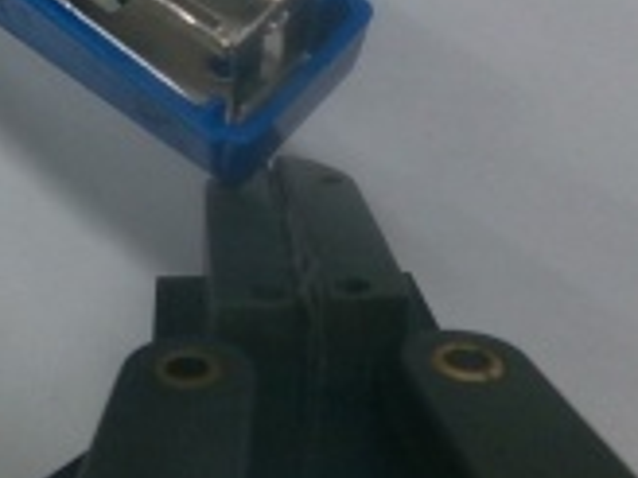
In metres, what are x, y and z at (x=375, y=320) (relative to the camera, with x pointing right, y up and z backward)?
(0.005, -0.007, -0.077)

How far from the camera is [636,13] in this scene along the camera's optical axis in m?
0.13

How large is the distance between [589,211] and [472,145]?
1.8 cm

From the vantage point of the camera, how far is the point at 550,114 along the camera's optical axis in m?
0.13

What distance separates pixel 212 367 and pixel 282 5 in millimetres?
36

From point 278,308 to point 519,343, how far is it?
4.8 centimetres

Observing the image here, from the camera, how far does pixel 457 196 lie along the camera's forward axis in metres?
0.12

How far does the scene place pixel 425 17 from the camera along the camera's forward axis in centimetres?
13.0

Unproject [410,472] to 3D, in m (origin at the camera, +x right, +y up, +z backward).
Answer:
(0.007, -0.019, -0.073)

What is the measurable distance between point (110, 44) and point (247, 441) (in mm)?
45

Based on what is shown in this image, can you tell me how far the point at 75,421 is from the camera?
0.10 metres

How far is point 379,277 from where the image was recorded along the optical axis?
0.08 m

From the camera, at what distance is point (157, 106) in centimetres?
8.6

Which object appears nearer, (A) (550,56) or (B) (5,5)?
(B) (5,5)

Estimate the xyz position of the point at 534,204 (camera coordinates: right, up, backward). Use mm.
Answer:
(29, 5, -121)

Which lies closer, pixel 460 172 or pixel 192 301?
pixel 192 301

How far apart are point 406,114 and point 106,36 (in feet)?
0.17

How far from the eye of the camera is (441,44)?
0.13m

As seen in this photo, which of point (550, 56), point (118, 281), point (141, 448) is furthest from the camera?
point (550, 56)

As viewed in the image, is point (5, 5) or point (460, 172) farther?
point (460, 172)

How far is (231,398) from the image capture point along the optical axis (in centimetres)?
6.6

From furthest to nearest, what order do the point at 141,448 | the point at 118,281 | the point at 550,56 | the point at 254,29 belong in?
1. the point at 550,56
2. the point at 118,281
3. the point at 254,29
4. the point at 141,448

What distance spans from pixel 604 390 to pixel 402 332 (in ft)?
0.15
